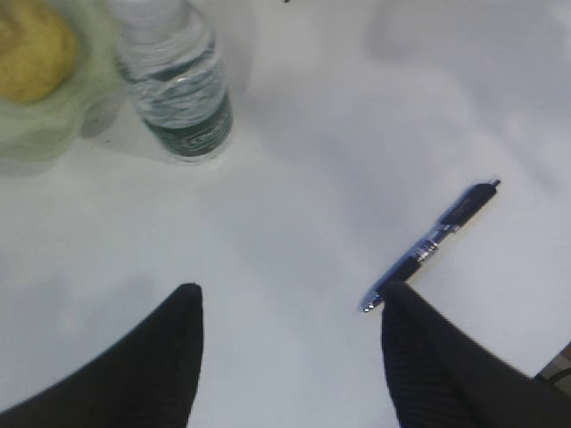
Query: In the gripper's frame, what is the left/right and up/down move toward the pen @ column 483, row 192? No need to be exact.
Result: right 0.15 m, down 0.04 m
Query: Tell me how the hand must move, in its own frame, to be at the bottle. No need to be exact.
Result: left 0.06 m, up 0.06 m, forward 0.13 m
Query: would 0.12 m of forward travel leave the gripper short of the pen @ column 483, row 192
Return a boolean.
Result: true
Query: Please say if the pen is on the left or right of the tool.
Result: right
